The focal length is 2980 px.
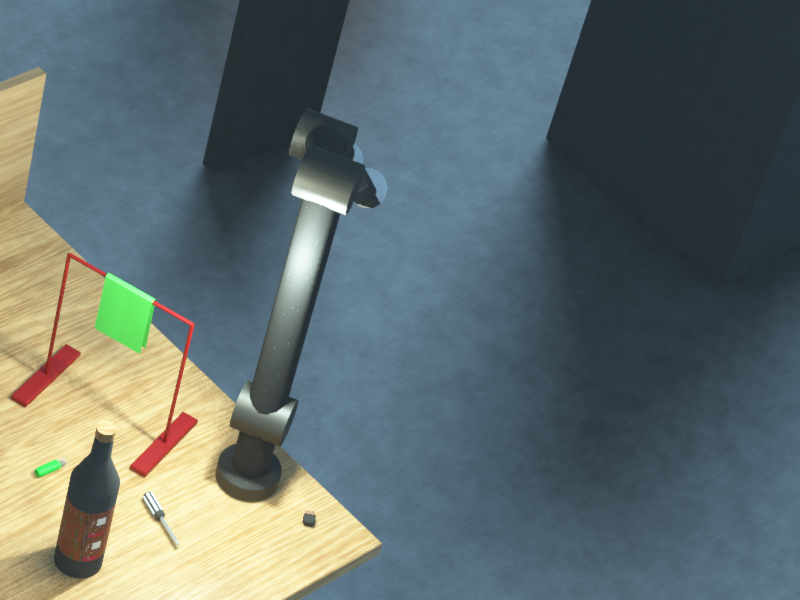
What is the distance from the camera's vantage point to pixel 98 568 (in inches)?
182.09

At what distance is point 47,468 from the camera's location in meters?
4.748

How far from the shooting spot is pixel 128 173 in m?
6.316

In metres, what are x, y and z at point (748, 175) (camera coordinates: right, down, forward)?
(0.735, -0.262, 6.283)

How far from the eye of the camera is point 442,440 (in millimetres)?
5942

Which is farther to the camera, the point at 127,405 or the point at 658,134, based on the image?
the point at 658,134

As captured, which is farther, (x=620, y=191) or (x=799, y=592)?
(x=620, y=191)

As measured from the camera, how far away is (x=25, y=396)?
4.853 metres

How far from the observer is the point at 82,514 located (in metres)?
4.517

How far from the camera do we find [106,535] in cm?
457.6

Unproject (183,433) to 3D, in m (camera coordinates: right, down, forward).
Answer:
(-0.354, 0.218, 4.871)

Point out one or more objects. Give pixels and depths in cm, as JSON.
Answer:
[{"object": "plug", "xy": [50, 467], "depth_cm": 475.1}, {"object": "screwdriver", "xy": [158, 512], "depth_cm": 472.7}]

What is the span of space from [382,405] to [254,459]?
1225 mm

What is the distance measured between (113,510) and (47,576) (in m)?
0.162

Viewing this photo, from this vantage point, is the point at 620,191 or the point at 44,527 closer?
the point at 44,527

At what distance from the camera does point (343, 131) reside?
4695 millimetres

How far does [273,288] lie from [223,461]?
1.374 metres

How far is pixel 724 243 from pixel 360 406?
0.957 m
